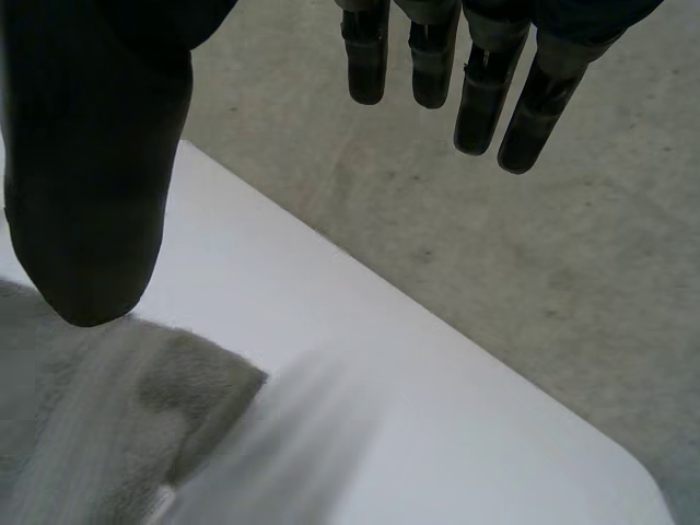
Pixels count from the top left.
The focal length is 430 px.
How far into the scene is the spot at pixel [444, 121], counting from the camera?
About 633 millimeters

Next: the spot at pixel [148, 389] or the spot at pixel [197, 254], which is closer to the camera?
The spot at pixel [148, 389]

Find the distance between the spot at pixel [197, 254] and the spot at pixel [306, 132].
About 313 millimeters

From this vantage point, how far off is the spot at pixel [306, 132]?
About 718 millimeters

